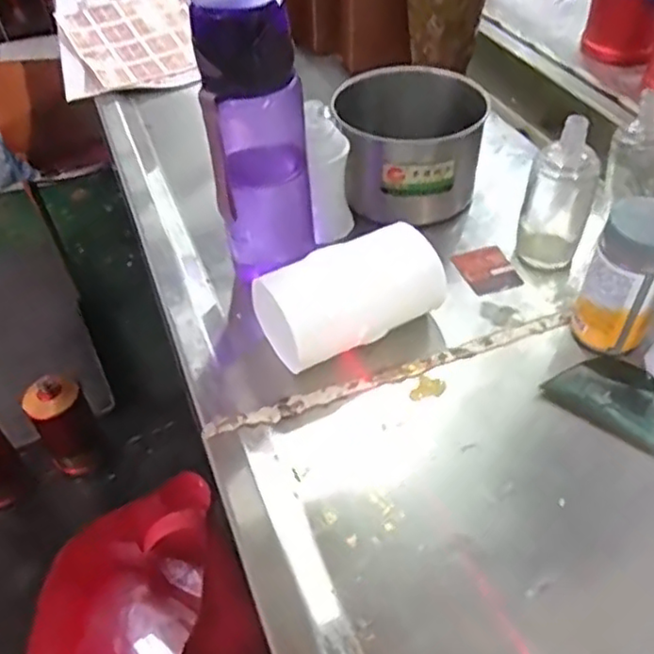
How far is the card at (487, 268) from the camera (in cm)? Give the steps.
Opposite edges: (451, 258), (522, 282)
Physical span ≈ 6.5 cm
Apparent span = sqrt((522 - 451)^2 + (282 - 258)^2) = 75 px
Focal length ≈ 670 px
Distance from the camera = focal length * physical span / apparent span = 670 * 6.5 / 75 = 58.1 cm
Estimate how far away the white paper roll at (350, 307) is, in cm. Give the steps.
Opposite edges: (261, 329), (439, 255)
Physical span ≈ 14.3 cm
Apparent span = sqrt((439 - 261)^2 + (329 - 255)^2) = 193 px
Distance from the camera = focal length * physical span / apparent span = 670 * 14.3 / 193 = 49.6 cm
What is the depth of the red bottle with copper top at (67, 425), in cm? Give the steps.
Opposite edges: (39, 378), (95, 471)
Physical span ≈ 17.6 cm
Apparent span = sqrt((95 - 39)^2 + (471 - 378)^2) = 109 px
Distance from the camera = focal length * physical span / apparent span = 670 * 17.6 / 109 = 108.2 cm
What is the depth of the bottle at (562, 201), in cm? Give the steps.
Opposite edges: (579, 115), (541, 270)
Physical span ≈ 13.2 cm
Apparent span = sqrt((579 - 541)^2 + (270 - 115)^2) = 160 px
Distance from the camera = focal length * physical span / apparent span = 670 * 13.2 / 160 = 55.3 cm
